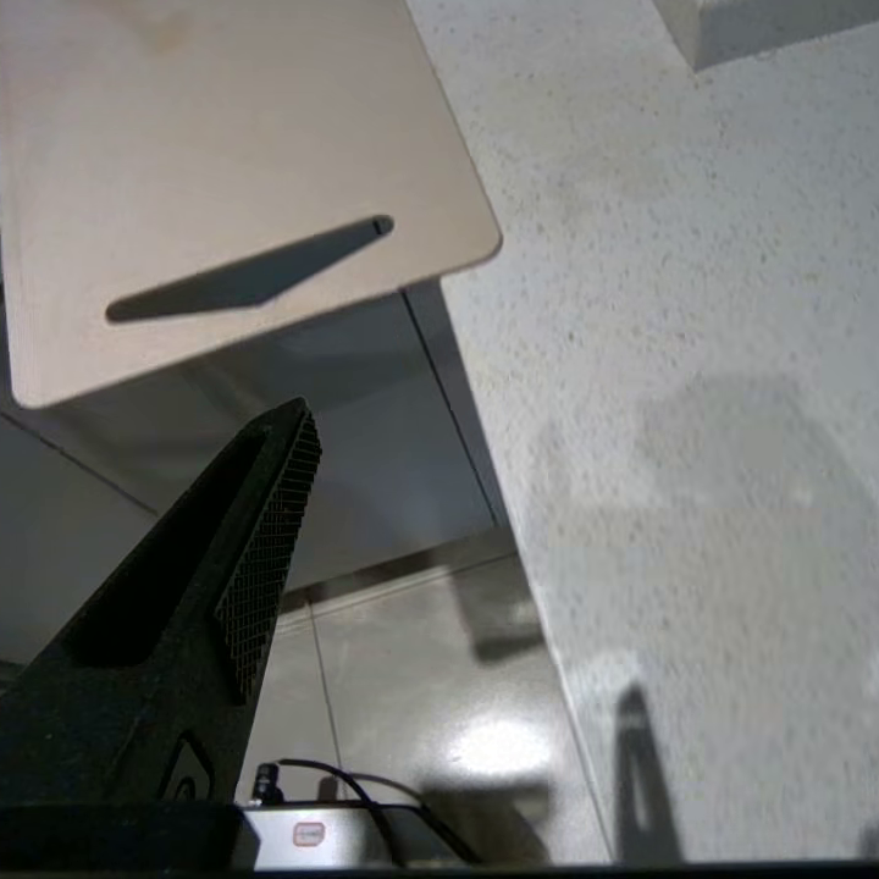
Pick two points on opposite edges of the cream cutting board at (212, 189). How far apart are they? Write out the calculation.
Real size ≈ 26.0 cm
Opposite edges: (1, 204), (474, 172)
Apparent size = √((474 − 1)² + (204 − 172)²) = 474 px
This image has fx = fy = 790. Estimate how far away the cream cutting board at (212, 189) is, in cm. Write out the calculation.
Distance = focal length × real size / apparent size = 790 × 26.0 / 474 = 43.3 cm
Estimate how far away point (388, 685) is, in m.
1.115
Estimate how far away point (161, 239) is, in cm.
41.4
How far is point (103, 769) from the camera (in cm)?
6.2
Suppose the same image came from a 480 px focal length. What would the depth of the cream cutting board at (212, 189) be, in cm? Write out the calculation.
Distance = focal length × real size / apparent size = 480 × 26.0 / 474 = 26.3 cm
